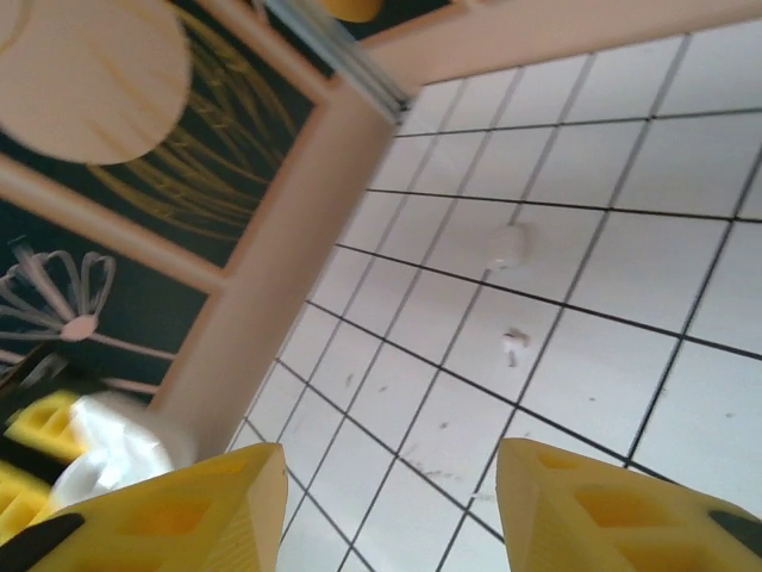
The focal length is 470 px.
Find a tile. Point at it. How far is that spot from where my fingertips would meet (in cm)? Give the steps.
Where the fingertips would meet: at (391, 464), depth ≈ 9.3 cm
Tile: at (647, 268), depth ≈ 38.5 cm
Ahead = object depth - fingertip depth = 38.5 - 9.3 = 29.2 cm
Right of the fingertips ≈ 21.8 cm
Down from the fingertips ≈ -5.3 cm
Distance = √(ahead² + right² + down²) = √(29.2² + 21.8² + (-5.3)²) = 36.8 cm
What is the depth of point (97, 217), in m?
0.62
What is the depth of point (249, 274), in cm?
75.0
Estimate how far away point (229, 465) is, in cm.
7.9
